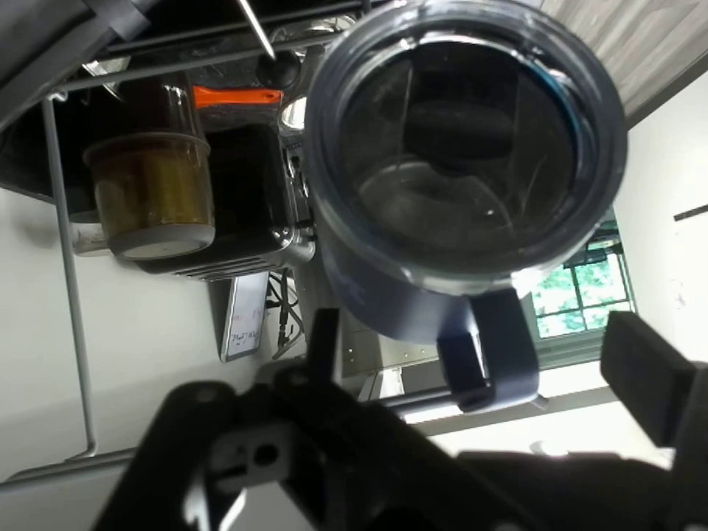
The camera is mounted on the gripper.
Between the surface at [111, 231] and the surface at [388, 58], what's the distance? 0.409 m
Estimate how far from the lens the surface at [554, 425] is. 5.295 m
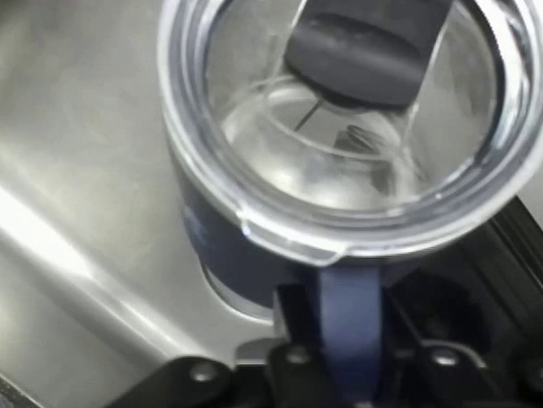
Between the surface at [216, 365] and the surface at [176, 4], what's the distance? 0.080 m
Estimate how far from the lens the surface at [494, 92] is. 0.155 m
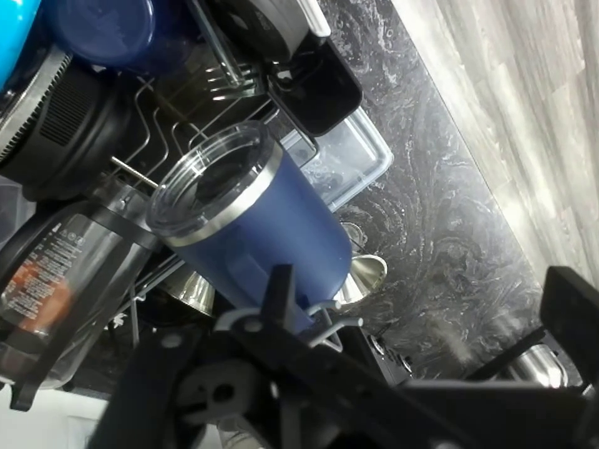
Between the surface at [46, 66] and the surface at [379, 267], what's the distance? 0.532 m
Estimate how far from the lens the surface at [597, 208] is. 3.052 m
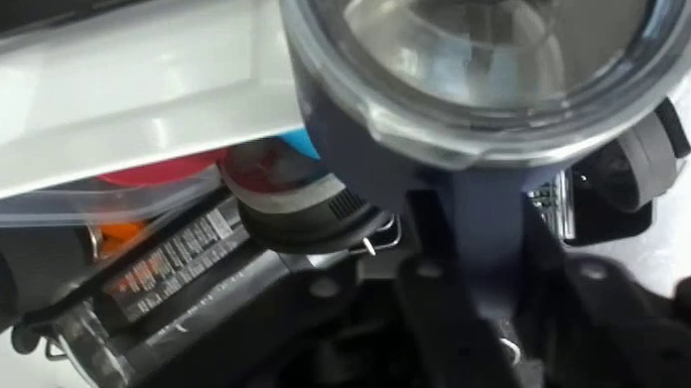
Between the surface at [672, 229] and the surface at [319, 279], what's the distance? 0.740 m
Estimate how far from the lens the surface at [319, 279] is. 0.122 m
